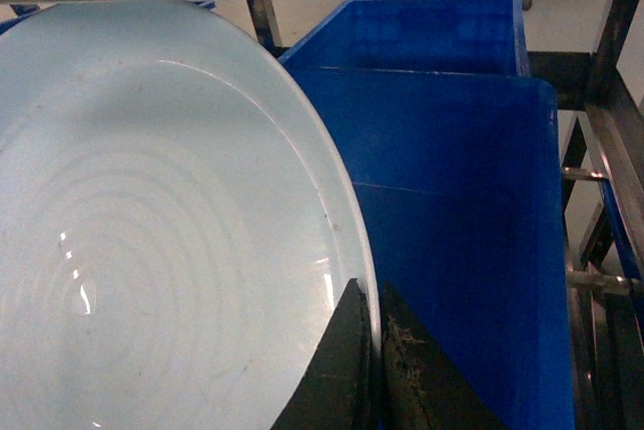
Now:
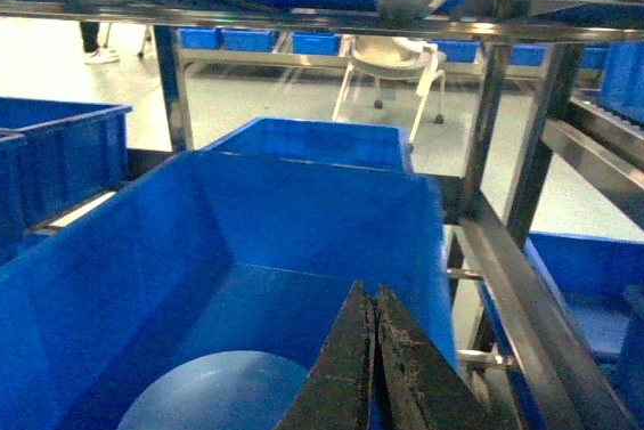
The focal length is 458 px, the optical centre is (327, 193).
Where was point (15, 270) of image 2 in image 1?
hidden
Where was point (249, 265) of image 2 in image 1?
hidden
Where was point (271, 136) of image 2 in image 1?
[362, 21]
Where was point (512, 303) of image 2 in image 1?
[643, 216]
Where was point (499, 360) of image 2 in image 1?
[621, 283]
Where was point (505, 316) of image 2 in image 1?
[634, 230]
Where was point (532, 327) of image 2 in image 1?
out of view
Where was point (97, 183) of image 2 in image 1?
hidden
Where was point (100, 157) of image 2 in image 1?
hidden
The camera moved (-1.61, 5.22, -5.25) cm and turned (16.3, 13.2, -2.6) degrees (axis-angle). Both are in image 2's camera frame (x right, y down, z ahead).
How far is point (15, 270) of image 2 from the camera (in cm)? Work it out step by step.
In image 1: hidden, so can't triangulate
Estimated depth ≈ 33.5 cm
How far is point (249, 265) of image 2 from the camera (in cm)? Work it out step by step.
In image 1: hidden, so can't triangulate
Estimated depth ≈ 65.3 cm
